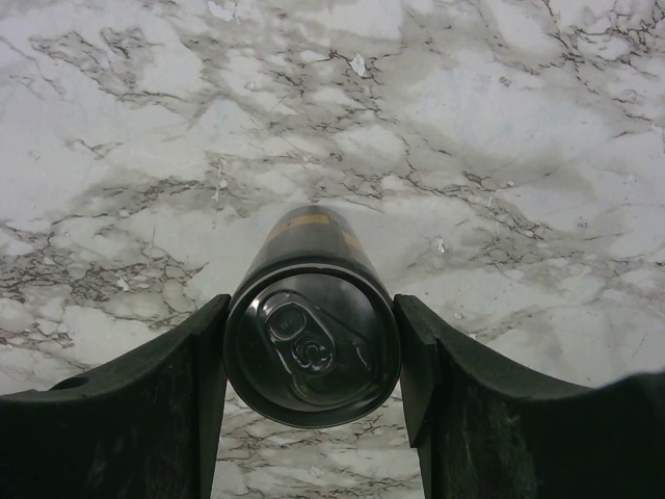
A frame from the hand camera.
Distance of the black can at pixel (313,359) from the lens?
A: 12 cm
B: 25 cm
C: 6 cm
A
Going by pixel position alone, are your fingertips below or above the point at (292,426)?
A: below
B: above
B
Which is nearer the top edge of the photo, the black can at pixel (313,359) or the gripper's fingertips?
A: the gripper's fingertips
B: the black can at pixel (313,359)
A
